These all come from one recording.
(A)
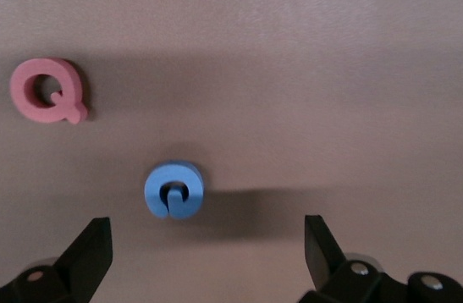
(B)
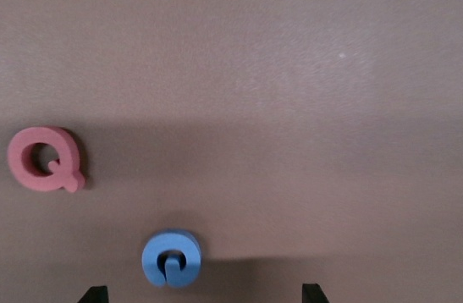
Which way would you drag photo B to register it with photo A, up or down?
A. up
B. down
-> A
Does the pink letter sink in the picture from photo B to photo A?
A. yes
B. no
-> B
